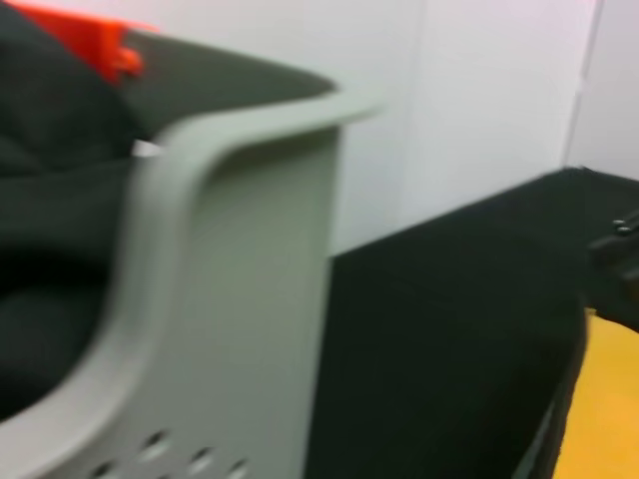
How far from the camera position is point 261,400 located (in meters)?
0.133

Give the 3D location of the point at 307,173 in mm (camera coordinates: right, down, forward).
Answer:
(-1, -13, 118)

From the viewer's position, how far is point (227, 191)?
3.88 inches

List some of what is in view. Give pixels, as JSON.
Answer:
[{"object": "dark cloth", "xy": [50, 199]}]

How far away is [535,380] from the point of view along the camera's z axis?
1.216 feet

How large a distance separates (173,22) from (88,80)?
0.153 meters

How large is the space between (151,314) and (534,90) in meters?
0.699

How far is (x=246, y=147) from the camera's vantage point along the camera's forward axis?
0.098m

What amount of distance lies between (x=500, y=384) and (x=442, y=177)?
11.71 inches

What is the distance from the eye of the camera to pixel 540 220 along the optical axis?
637 millimetres

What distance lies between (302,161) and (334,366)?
0.865 ft

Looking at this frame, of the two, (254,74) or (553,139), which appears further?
(553,139)

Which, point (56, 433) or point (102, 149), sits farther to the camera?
point (102, 149)

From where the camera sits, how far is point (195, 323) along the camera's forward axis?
103mm

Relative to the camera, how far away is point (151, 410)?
10.1cm

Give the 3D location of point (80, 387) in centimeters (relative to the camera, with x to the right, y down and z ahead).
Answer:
(-3.3, 2.1, 8.7)

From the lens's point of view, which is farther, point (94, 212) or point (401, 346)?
point (401, 346)

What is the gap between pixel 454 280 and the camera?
0.486 meters
